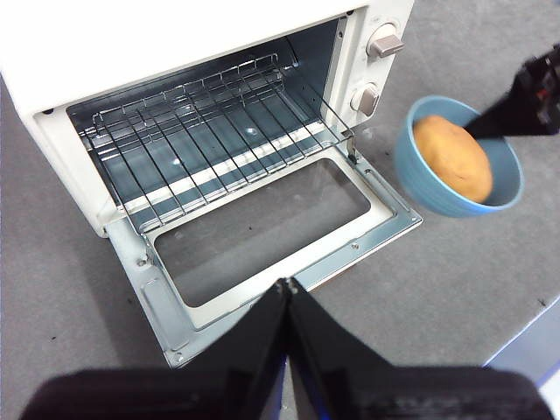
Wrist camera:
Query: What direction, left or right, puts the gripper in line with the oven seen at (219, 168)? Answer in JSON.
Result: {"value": "left"}
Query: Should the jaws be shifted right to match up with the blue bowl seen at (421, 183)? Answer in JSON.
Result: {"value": true}
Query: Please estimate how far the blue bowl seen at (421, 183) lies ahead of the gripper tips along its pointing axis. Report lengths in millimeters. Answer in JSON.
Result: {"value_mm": 279}
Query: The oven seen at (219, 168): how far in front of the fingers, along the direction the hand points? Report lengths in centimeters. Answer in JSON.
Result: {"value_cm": 33.7}
